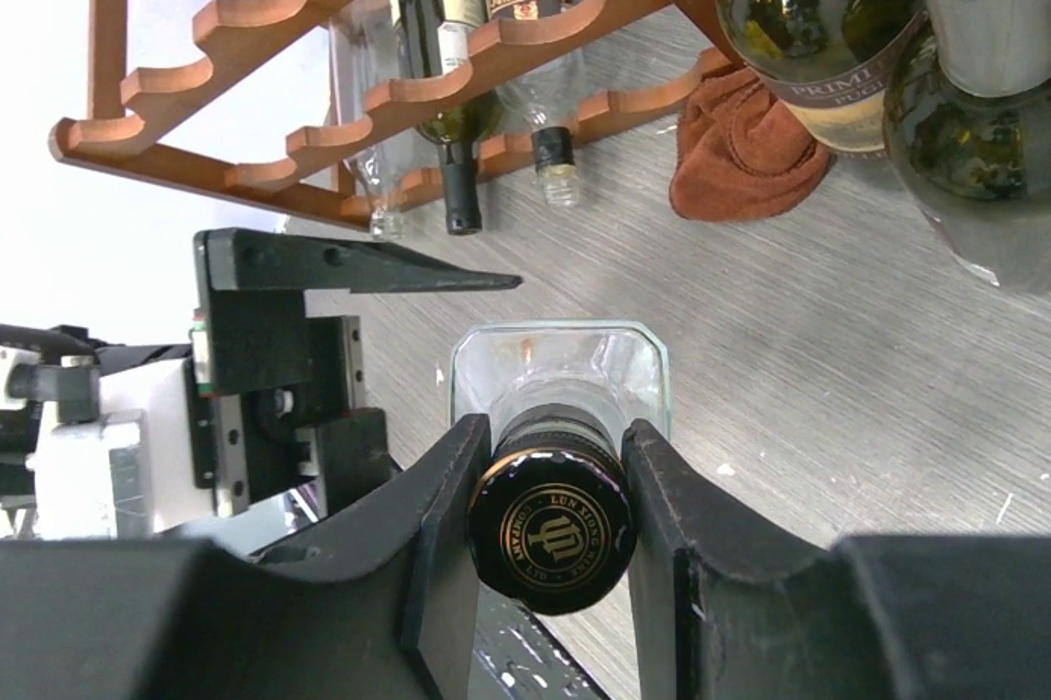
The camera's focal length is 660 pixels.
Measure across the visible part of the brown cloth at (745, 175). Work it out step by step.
Actual size ≈ 9.5 cm
Opposite edges: (684, 110), (781, 212)
Apparent size = √((781 − 684)² + (212 − 110)²) = 141 px
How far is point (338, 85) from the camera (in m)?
0.632
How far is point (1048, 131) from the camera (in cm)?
16.8
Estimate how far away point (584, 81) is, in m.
0.480
